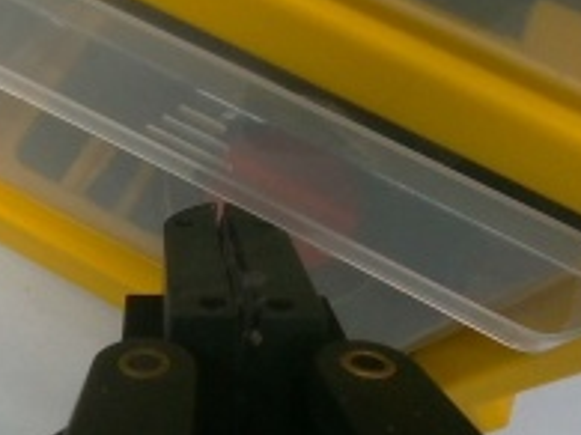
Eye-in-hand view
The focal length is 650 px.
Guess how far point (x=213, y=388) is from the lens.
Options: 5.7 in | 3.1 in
3.1 in

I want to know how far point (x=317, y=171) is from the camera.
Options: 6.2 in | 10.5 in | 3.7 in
3.7 in

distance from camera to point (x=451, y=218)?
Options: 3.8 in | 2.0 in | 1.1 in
3.8 in

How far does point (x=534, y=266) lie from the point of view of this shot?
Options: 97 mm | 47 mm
97 mm

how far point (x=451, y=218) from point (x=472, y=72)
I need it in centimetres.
2.3 cm

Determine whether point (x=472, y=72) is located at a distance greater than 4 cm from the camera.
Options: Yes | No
Yes

